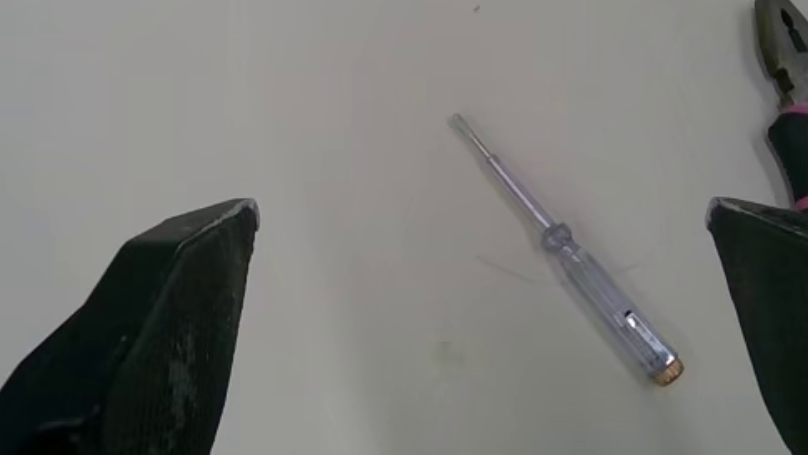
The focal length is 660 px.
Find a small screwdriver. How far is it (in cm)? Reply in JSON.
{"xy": [587, 275], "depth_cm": 25.9}
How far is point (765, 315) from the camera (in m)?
0.086
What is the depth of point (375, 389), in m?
0.246
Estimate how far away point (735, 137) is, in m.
0.288
